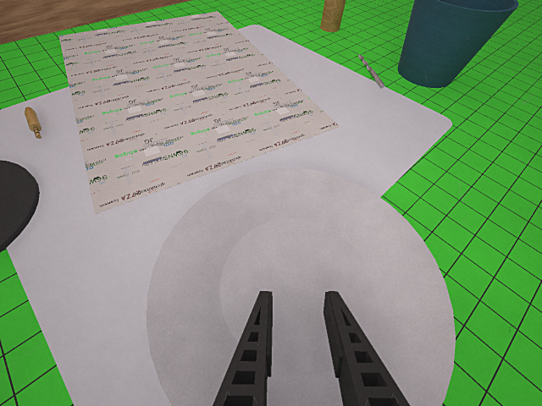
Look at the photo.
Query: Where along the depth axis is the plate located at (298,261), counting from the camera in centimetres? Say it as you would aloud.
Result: Sixteen centimetres
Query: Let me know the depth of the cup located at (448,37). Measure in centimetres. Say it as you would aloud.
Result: Twenty-four centimetres
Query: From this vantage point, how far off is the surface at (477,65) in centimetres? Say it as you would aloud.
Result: Thirty-two centimetres
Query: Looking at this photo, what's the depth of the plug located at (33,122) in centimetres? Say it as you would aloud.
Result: Twenty-two centimetres
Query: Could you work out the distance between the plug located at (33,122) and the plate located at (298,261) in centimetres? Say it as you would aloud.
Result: Twenty-five centimetres
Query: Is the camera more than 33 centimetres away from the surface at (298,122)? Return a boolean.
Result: False
